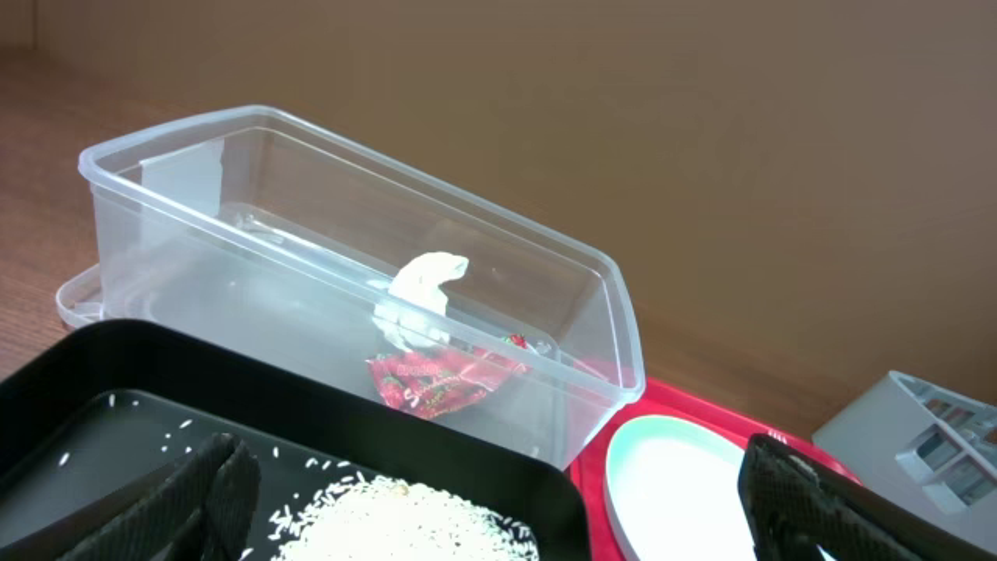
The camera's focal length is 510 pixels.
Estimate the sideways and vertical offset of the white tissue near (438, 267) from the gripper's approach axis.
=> Go 4.6 cm to the left and 8.5 cm down.
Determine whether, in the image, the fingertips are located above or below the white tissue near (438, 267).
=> The fingertips appear below the white tissue near (438, 267) in the image.
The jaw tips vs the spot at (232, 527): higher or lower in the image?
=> The jaw tips are higher in the image.
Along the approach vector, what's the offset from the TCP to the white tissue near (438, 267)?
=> Still 27.6 cm.
